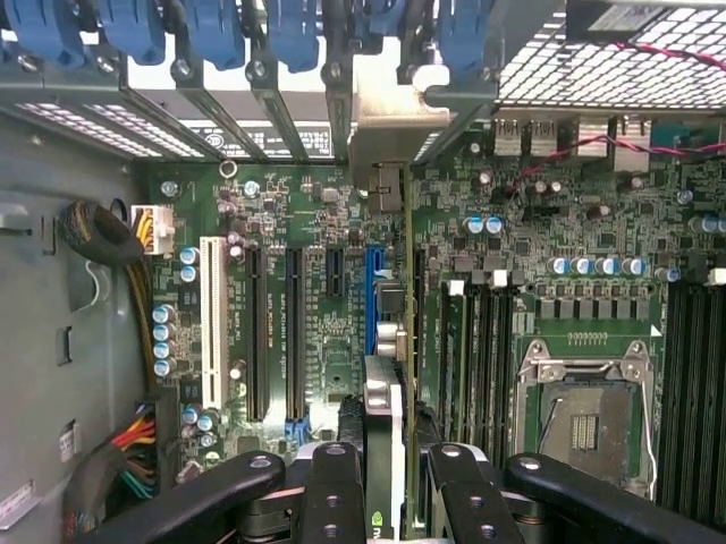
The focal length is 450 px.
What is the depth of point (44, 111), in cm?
13.9
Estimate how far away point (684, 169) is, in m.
0.236
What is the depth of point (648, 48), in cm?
12.2
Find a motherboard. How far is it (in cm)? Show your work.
Position in the image: (546, 269)
Edges: (155, 292), (666, 324)
Apparent size = √((666 − 155)² + (324 − 292)²) = 512 px
Physical size ≈ 27.4 cm
Depth = focal length × physical size ÷ apparent size = 450 × 27.4 ÷ 512 = 24.1 cm
